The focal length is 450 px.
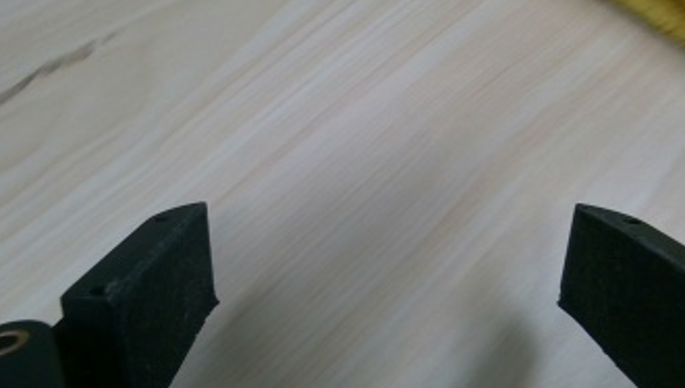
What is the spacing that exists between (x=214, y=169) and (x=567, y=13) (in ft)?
0.441

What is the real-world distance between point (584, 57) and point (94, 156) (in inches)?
6.27

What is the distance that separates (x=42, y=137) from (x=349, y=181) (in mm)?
92

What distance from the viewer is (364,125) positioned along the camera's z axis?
137mm

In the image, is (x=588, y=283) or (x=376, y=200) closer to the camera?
(x=588, y=283)

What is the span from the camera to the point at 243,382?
0.105m

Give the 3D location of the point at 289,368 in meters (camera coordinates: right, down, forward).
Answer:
(-0.012, 0.041, 0.106)

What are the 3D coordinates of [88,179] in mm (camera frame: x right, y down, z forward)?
(-72, -4, 128)

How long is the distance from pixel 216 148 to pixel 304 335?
6.0 cm

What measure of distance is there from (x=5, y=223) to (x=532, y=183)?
146 mm

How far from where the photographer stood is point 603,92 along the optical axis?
14.5 centimetres

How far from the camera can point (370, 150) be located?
13.3 cm

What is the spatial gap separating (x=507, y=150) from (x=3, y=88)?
157 millimetres

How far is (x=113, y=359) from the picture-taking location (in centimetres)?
6.3

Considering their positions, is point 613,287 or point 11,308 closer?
point 613,287

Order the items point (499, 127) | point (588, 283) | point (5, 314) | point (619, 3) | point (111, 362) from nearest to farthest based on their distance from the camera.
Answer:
point (111, 362)
point (588, 283)
point (5, 314)
point (499, 127)
point (619, 3)

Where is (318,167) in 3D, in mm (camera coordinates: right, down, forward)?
(-7, -8, 131)

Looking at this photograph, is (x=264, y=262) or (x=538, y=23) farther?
(x=538, y=23)

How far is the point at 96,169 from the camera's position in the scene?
0.425 feet

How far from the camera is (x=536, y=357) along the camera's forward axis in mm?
108

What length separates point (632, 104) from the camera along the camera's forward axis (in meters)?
0.142

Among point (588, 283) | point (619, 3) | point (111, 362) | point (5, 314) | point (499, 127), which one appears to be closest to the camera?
point (111, 362)

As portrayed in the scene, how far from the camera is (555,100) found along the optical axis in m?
0.143
